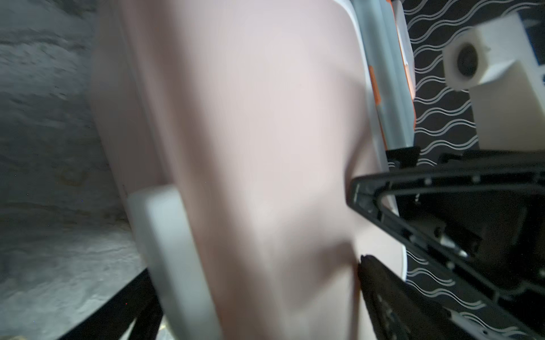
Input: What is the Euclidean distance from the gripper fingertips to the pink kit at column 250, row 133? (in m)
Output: 0.070m.
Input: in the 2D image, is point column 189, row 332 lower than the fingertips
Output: Yes.
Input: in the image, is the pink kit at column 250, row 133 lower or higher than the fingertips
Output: Higher.
